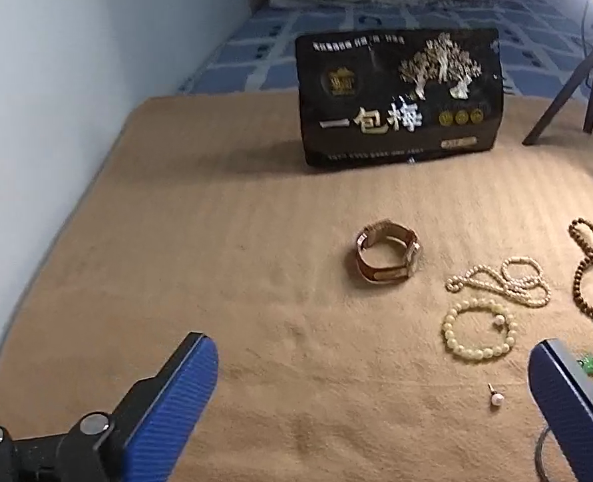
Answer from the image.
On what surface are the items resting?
A tan blanket
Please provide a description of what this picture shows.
A gripper is positioned above a soft surface on which a watch, several pieces of beaded jewelry and a black package are laid out.
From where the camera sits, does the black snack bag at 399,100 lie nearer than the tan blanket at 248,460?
No
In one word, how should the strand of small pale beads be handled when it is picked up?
Gently
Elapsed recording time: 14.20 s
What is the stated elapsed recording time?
14.20 s
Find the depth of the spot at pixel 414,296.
Roughly 32.7 cm from the viewpoint.
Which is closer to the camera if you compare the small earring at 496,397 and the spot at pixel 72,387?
The closer one is the small earring at 496,397.
